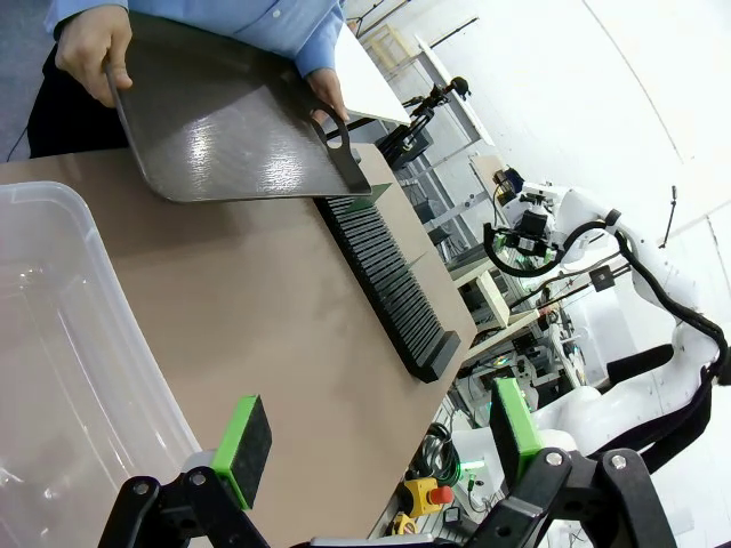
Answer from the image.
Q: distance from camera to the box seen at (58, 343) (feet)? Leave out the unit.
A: 1.0
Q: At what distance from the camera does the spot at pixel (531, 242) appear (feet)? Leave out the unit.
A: 2.8
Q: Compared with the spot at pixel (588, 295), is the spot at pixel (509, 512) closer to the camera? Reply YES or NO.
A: YES
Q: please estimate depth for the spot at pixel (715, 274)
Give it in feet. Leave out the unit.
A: 8.9
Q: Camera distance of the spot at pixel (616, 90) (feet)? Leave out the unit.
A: 9.0
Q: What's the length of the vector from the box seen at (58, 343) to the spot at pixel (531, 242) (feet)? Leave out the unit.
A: 2.8
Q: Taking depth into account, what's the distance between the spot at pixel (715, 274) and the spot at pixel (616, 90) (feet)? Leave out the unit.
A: 6.0
